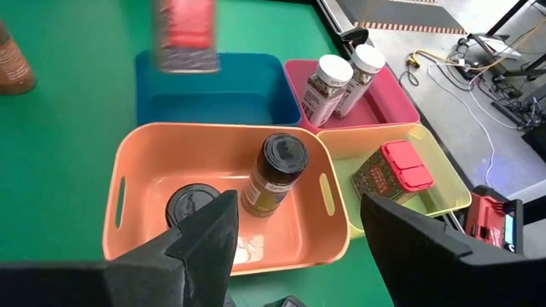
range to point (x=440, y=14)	323 centimeters
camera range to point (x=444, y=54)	273 centimeters
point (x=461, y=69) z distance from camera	264 centimeters
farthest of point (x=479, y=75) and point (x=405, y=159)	point (x=479, y=75)
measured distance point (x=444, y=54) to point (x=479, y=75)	38 centimeters
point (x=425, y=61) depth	254 centimeters
